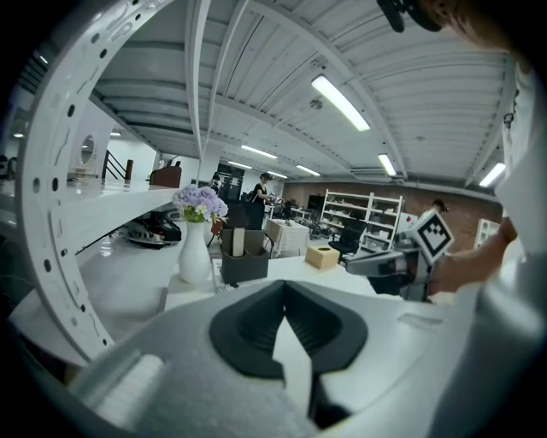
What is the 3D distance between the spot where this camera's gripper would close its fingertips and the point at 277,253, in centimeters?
211.7

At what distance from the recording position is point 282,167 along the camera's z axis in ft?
16.451

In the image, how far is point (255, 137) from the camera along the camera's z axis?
353.2 centimetres

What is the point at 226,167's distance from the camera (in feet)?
15.348

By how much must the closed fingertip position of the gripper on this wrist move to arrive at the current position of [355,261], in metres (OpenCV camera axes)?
(0.126, 0.025, 0.092)

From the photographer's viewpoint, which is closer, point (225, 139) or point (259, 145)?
point (225, 139)

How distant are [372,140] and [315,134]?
1354 millimetres

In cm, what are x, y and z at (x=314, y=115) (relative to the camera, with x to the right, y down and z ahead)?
(68.5, -203.2, 216.1)

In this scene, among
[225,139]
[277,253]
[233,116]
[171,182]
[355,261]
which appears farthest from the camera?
[225,139]

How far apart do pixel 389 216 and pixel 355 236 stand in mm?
2174

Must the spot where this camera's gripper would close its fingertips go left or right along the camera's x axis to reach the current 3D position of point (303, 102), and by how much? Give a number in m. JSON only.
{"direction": "right", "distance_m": 0.415}

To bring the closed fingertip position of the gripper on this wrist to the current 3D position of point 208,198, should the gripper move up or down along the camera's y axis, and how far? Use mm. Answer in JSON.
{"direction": "up", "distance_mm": 100}

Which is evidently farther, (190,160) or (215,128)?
(190,160)

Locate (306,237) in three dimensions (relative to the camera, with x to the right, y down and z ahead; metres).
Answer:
(0.505, 0.390, 2.414)

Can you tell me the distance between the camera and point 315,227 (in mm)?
4381

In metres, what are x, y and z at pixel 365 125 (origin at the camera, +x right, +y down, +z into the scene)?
(1.323, -1.423, 1.533)

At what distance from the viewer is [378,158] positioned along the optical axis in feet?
9.684

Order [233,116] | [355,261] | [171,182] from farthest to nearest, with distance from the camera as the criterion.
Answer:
[233,116] → [171,182] → [355,261]

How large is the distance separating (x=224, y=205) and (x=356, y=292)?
0.600 metres

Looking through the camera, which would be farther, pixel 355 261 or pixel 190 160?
pixel 190 160

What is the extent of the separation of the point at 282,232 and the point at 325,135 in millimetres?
2579

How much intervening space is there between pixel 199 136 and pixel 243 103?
6.848 feet

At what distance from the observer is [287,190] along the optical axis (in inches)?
245.04

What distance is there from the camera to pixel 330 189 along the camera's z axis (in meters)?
5.092

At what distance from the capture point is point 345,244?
8.341ft

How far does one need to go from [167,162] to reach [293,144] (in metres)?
3.651

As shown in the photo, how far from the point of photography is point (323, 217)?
4.986 meters
